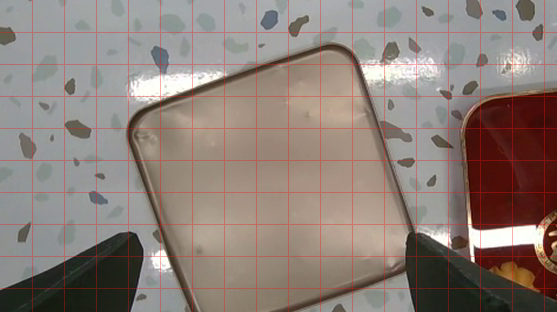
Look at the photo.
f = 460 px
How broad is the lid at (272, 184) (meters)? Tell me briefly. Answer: Approximately 0.186 meters.
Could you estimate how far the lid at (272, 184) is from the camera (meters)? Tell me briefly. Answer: Looks like 0.356 meters.
